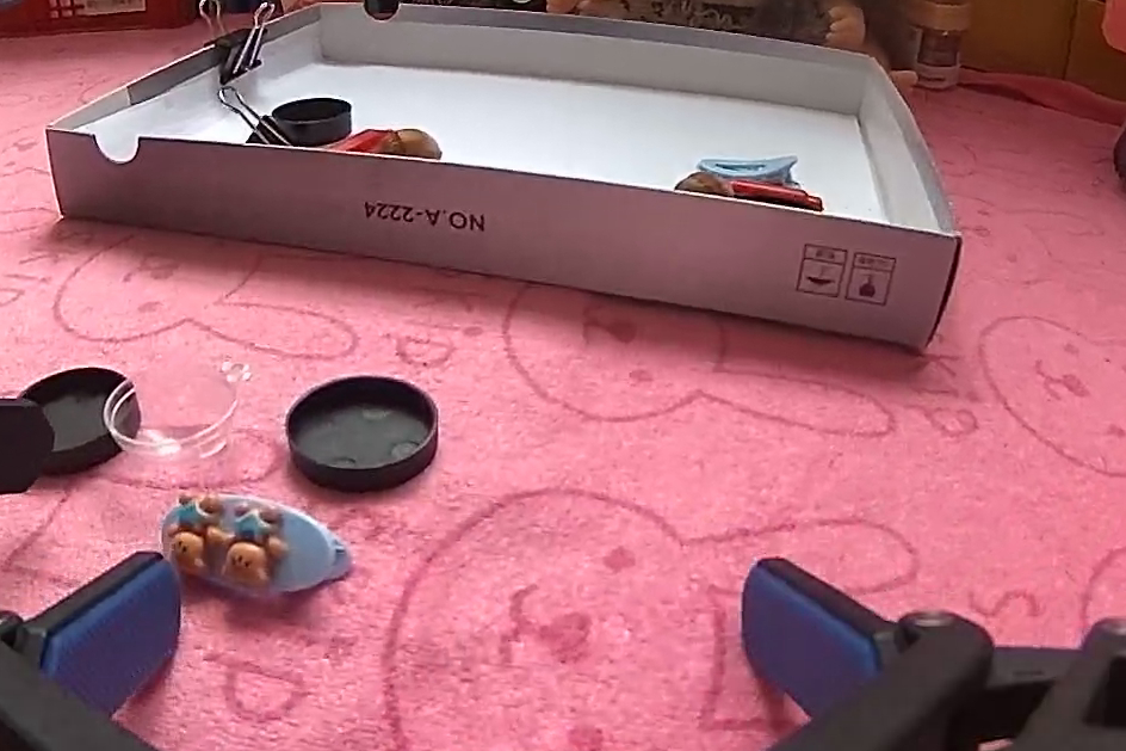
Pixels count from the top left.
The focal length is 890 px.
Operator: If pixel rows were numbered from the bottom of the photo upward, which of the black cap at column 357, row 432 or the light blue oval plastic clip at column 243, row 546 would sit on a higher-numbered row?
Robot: the black cap
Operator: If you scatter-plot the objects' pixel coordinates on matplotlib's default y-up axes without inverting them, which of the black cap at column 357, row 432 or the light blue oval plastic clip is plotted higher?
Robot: the light blue oval plastic clip
